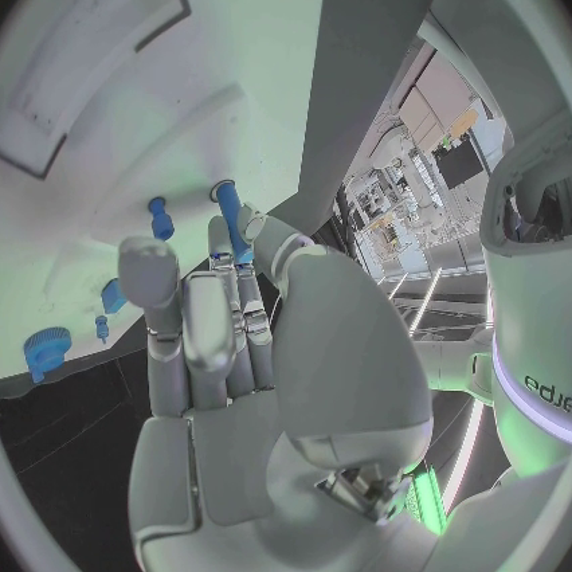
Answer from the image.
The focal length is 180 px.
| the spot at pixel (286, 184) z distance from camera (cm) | 20 |
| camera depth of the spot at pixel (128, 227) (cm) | 9 |
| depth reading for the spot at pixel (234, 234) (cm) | 12 |
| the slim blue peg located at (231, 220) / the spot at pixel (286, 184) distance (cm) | 11 |
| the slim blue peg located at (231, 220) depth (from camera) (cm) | 12 |
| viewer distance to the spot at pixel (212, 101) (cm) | 7 |
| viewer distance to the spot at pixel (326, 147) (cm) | 18 |
